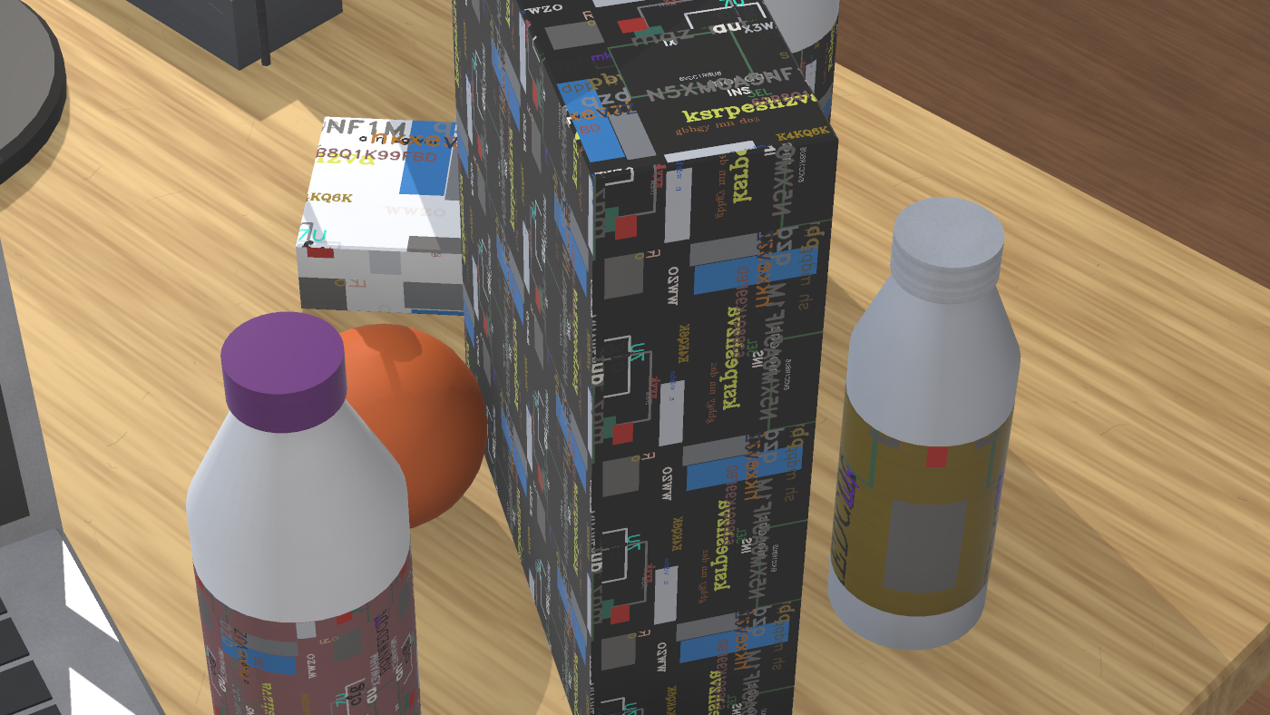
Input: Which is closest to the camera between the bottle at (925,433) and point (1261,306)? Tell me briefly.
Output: The bottle at (925,433) is closer.
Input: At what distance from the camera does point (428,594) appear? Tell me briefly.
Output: I'd say 82.7 centimetres.
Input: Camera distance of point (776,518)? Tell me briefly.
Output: Maybe 72.8 centimetres.
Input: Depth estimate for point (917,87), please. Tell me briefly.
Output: Roughly 246.7 centimetres from the viewpoint.
